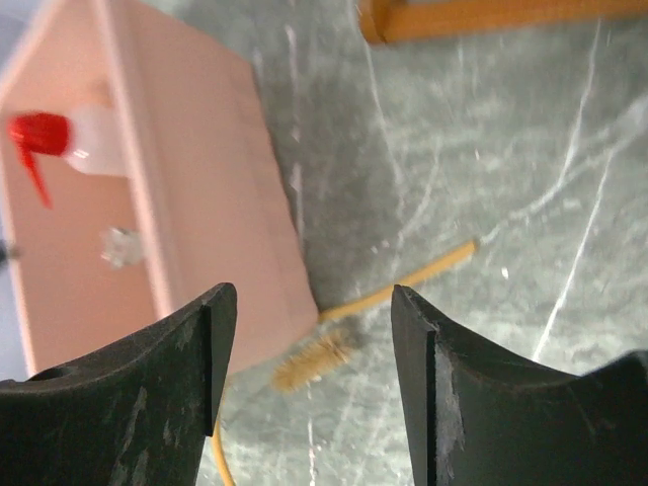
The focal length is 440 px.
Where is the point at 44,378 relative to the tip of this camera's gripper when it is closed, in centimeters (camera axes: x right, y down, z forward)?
(-4.4, 0.5, -7.4)

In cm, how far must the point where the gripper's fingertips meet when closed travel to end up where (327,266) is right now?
20.1

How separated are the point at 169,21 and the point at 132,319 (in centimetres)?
25.8

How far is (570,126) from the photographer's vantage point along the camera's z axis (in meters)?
0.241

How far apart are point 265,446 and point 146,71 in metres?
0.328

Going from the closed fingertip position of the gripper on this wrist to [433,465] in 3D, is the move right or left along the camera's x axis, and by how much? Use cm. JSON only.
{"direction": "right", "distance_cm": 2.6}

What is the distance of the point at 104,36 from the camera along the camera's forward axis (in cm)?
25.3

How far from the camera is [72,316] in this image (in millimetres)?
376

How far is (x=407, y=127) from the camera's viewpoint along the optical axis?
30.1cm

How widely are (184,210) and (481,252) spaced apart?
18.3 cm

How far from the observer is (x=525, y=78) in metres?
0.253

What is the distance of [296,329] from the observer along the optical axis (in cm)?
31.8

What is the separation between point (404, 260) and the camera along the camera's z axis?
30.9cm

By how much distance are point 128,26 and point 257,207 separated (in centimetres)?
13.8

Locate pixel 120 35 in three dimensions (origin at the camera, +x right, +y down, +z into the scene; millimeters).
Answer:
(-118, -120, 254)

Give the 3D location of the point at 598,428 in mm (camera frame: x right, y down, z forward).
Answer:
(25, 17, 40)

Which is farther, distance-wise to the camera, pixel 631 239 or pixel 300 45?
pixel 300 45

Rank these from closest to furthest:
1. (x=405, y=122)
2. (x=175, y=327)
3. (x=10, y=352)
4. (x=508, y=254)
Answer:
(x=175, y=327) < (x=508, y=254) < (x=405, y=122) < (x=10, y=352)

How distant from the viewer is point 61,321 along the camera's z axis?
369 mm

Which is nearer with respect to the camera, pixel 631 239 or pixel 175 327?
pixel 175 327

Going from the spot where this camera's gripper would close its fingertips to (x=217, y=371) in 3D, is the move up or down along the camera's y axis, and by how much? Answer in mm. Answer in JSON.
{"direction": "down", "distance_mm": 18}

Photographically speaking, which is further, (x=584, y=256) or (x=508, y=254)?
(x=508, y=254)

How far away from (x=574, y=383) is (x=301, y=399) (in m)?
0.359

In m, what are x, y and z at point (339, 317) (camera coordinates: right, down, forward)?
(0.012, 0.058, 0.346)

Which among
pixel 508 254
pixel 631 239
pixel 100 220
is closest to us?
pixel 631 239

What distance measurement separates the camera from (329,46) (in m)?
0.336

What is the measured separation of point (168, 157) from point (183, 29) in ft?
0.389
